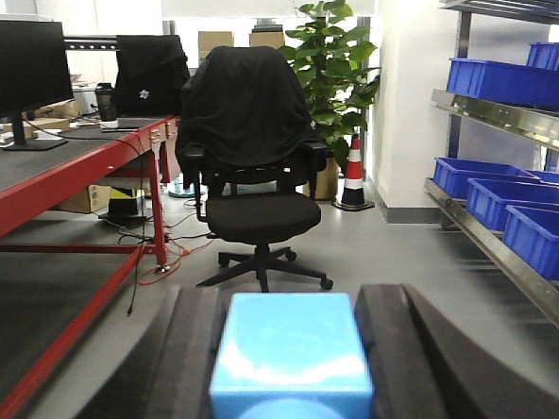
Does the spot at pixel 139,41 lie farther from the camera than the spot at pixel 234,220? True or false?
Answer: true
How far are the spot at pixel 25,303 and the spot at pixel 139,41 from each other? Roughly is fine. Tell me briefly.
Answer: About 1.4 m.
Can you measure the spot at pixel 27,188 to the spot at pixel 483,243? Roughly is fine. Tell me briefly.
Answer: Looks like 1.7 m.
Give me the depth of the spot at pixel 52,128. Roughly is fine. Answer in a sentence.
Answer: I'd say 2.0 m.
